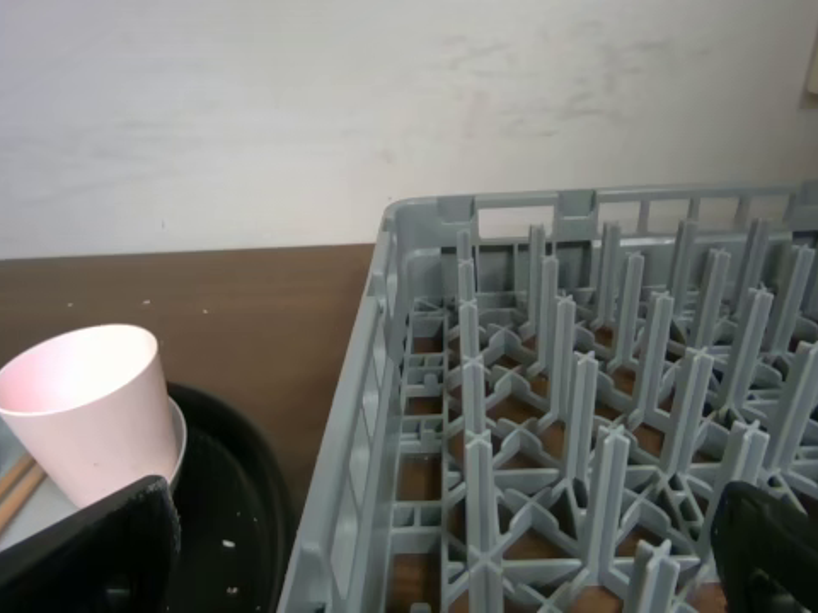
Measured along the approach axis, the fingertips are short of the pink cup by eight inches.
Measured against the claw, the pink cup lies left.
